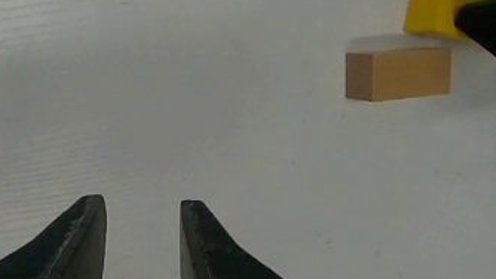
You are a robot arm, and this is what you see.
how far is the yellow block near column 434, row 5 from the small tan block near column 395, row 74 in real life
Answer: around 4.6 centimetres
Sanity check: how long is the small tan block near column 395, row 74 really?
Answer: around 5.5 centimetres
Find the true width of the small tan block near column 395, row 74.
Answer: around 2.5 centimetres
